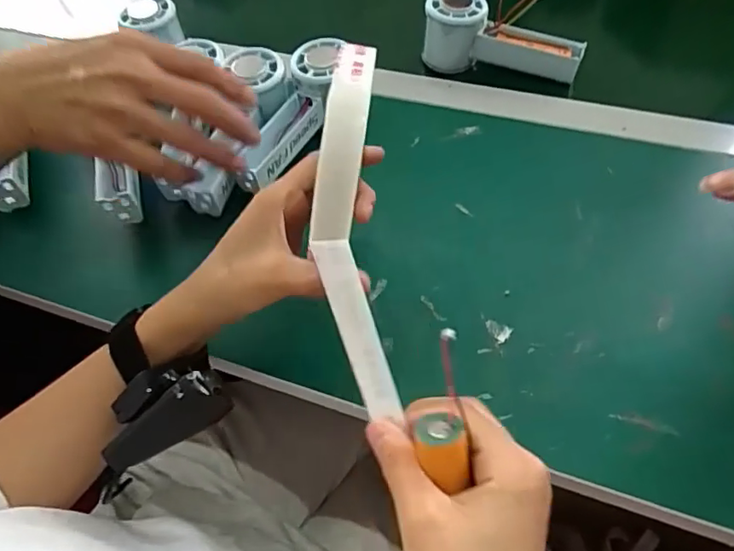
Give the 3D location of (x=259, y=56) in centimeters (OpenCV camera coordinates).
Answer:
(-9.4, -19.0, 46.7)

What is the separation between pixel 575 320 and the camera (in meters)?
0.368

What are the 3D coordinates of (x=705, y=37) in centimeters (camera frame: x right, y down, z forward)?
(44.8, -31.5, 72.0)

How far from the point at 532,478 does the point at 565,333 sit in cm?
16.8

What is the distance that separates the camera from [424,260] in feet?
1.325

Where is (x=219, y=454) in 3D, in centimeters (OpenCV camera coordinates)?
(-13.3, 16.1, 48.5)

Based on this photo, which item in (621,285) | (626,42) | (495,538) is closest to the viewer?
(495,538)

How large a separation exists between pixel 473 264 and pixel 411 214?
69 mm

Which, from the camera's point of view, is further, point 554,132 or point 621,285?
point 554,132

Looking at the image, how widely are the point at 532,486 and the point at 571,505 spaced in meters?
0.644

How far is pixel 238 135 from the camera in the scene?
38.1 cm

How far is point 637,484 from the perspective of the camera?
1.002 feet

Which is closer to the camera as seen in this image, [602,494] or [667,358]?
[602,494]

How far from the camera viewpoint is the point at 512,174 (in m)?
0.447

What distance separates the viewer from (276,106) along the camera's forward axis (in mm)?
463

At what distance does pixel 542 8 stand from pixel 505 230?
511 millimetres

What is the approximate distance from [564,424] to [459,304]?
103mm

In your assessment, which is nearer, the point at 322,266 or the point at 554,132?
the point at 322,266

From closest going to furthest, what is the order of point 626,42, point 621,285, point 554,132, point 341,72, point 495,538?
point 495,538 < point 341,72 < point 621,285 < point 554,132 < point 626,42

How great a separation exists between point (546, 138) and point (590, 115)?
0.171 feet

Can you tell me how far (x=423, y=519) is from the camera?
21.0 cm

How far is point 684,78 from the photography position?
0.779 metres

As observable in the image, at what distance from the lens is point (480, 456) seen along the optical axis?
0.223m
